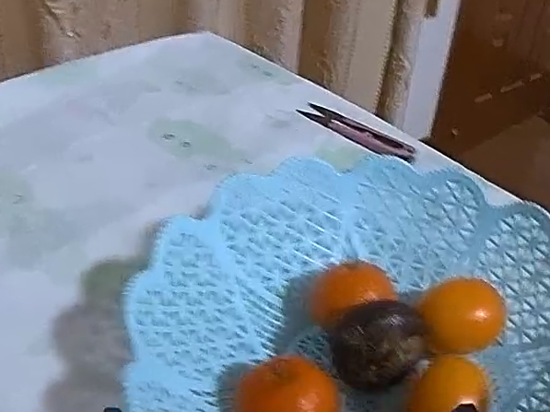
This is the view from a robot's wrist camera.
Input: With an aperture of 2cm, is the gripper wide enough for the dark brown round fruit at (379,340)? Reply YES or NO.
Output: NO
Input: where is the dark brown round fruit at (379,340) relative to the light blue lattice basket at (220,294) in camera left/right, up/down, forward/back terms?
Output: right 6.5cm / down 1.7cm / back 2.7cm
